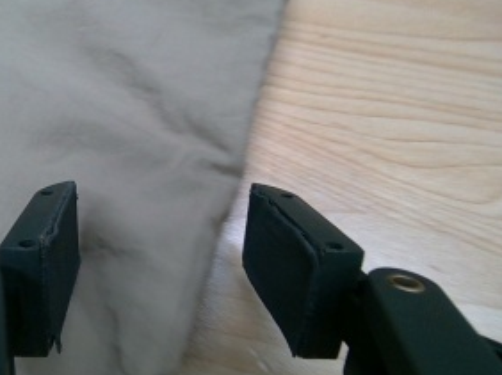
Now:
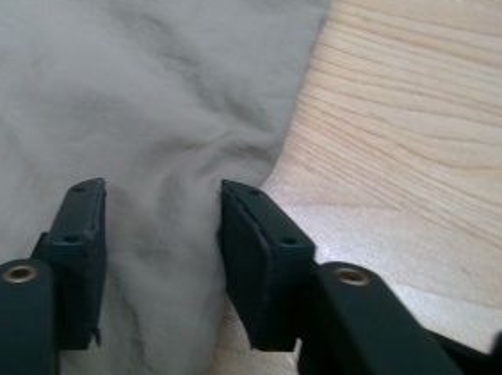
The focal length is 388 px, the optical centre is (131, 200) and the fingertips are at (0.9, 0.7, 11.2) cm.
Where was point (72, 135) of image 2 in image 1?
[49, 159]
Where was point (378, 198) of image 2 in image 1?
[344, 203]
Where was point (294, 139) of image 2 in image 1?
[258, 152]
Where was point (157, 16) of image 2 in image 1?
[121, 51]
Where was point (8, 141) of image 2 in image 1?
out of view
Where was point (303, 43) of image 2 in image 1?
[255, 61]
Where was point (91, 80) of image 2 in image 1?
[64, 112]
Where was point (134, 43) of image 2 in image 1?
[103, 75]
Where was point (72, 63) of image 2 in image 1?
[47, 98]
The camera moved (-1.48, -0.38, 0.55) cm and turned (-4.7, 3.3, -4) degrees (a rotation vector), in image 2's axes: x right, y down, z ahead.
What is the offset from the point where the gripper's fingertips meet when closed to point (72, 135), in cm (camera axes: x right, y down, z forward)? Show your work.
Match in image 1: (49, 159)
Lens distortion: small
Without the rotation = (49, 159) rotated by (4.7, -3.3, 4) degrees = (28, 119)
Shift in x = 28 - 72 = -44 px
Pixels from centre = 28 - 131 = -103 px
Depth = (focal length * move right - pixels from centre * move ahead) / shift = (388 * (-1.48) - (-103) * 0.55) / (-44) = (-574.24 - (-56.65)) / (-44) = -517.59 / (-44) = 11.8 cm
Right of the camera = (x - centre x) * depth / focal length = (72 - 131) * 11.8 / 388 = -1.8 cm
Down from the camera = (y - centre y) * depth / focal length = (135 - 200) * 11.8 / 388 = -2.0 cm
Offset = (right, down, depth) - fingertips = (-1.8, -2.0, 11.8) - (0.9, 0.7, 11.2) = (-2.7, -2.7, 0.6) cm
Between the fingers? no
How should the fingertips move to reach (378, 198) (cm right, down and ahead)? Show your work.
Match in image 1: (344, 203)
Lens distortion: small
Without the rotation = (344, 203) rotated by (4.7, -3.3, 4) degrees = (316, 185)
Shift in x = 316 - 378 = -62 px
Pixels from centre = 316 - 131 = 185 px
Depth = (focal length * move right - pixels from centre * move ahead) / shift = (388 * (-1.48) - 185 * 0.55) / (-62) = (-574.24 - 101.75) / (-62) = -675.99 / (-62) = 10.9 cm
Right of the camera = (x - centre x) * depth / focal length = (378 - 131) * 10.9 / 388 = 6.9 cm
Down from the camera = (y - centre y) * depth / focal length = (198 - 200) * 10.9 / 388 = -0.1 cm
Offset = (right, down, depth) - fingertips = (6.9, -0.1, 10.9) - (0.9, 0.7, 11.2) = (6.0, -0.8, -0.3) cm
Between the fingers? no
